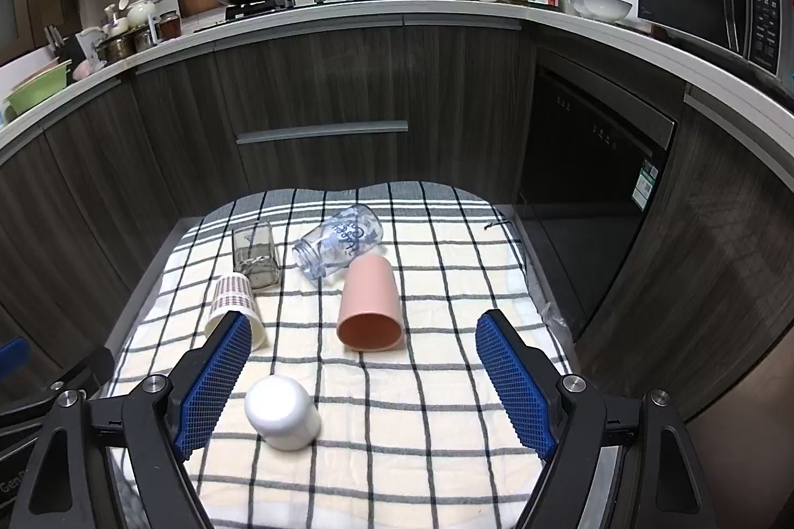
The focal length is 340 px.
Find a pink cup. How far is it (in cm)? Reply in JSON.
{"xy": [371, 303], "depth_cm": 35.0}
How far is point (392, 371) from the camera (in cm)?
35.6
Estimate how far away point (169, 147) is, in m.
1.128
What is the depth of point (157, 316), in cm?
43.3
